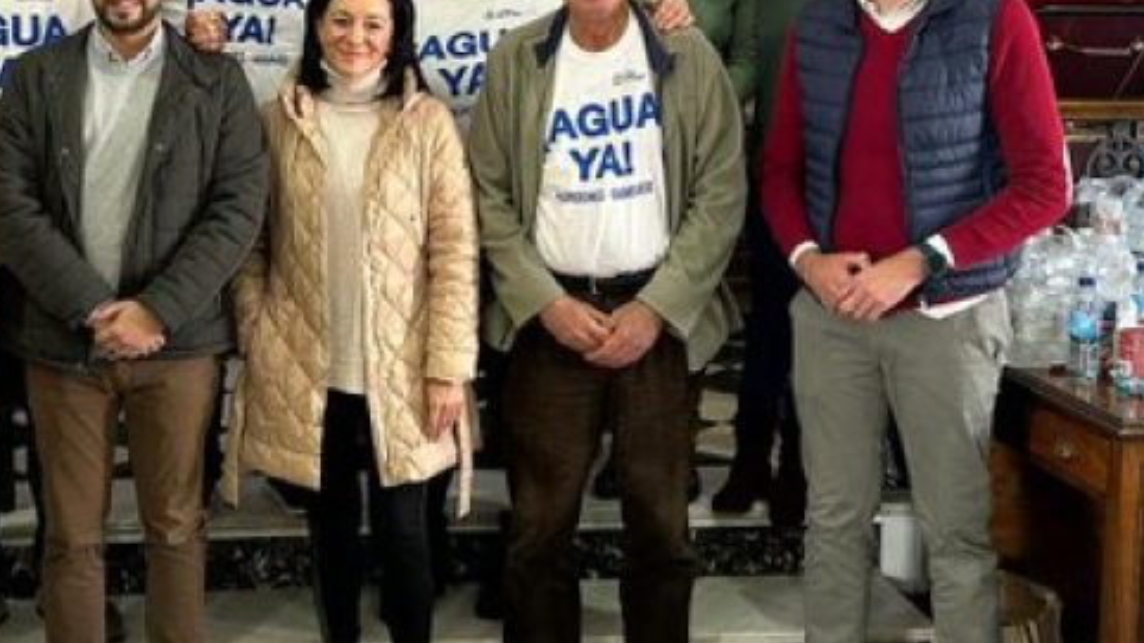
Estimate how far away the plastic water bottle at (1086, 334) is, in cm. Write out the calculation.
Edges: (1089, 274), (1083, 379)
Physical size: about 19.3 cm
Size in the image = sqrt((1089 - 1083)^2 + (379 - 274)^2) = 105 px
Focal length: about 1560 px
Distance from the camera = focal length * physical size / size in the image = 1560 * 19.3 / 105 = 286.7 cm
